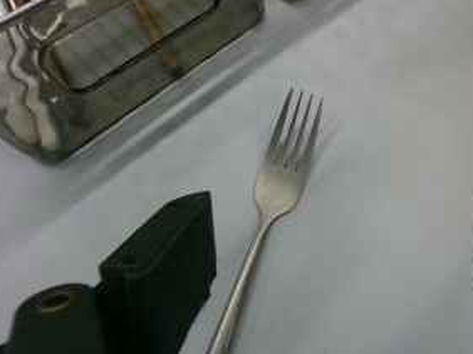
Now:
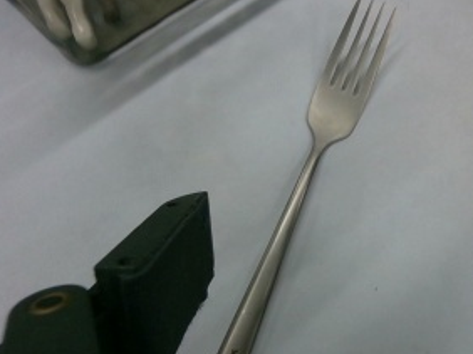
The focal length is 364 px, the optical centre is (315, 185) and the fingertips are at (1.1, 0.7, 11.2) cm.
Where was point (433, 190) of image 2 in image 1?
[373, 253]
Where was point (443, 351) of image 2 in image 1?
out of view
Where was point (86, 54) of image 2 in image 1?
[52, 154]
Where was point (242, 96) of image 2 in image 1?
[194, 180]
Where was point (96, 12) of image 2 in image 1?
[61, 119]
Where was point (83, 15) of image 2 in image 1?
[48, 123]
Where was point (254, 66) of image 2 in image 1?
[204, 152]
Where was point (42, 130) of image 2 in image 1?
[10, 226]
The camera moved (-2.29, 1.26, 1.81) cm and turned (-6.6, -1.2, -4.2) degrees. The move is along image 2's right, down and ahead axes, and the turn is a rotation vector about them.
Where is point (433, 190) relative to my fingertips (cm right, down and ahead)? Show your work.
In image 1: (373, 253)
Lens distortion: small
Without the rotation = (373, 253) rotated by (6.6, 1.2, 4.2) degrees = (376, 215)
Parallax in x = 376 - 433 = -57 px
Pixels from centre = 376 - 315 = 61 px
Depth = (focal length · move right - pixels from centre · move ahead) / parallax = (364 · (-2.29) - 61 · 1.81) / (-57) = (-833.56 - 110.41) / (-57) = -943.97 / (-57) = 16.6 cm
Right of the camera = (x - centre x) · depth / focal length = (433 - 315) · 16.6 / 364 = 5.4 cm
Down from the camera = (y - centre y) · depth / focal length = (190 - 185) · 16.6 / 364 = 0.2 cm
From the fingertips = (right, down, depth) - fingertips = (5.4, 0.2, 16.6) - (1.1, 0.7, 11.2) = (4.3, -0.5, 5.4) cm
Between the fingers? no
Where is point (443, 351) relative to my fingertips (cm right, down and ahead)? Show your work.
In image 1: out of view, so can't triangulate
Estimated depth ≈ 14.8 cm
Right of the camera = (x - centre x) · depth / focal length = (443 - 315) · 14.8 / 364 = 5.2 cm
Down from the camera = (y - centre y) · depth / focal length = (351 - 185) · 14.8 / 364 = 6.7 cm
From the fingertips = (right, down, depth) - fingertips = (5.2, 6.7, 14.8) - (1.1, 0.7, 11.2) = (4.1, 6.0, 3.6) cm
Between the fingers? no
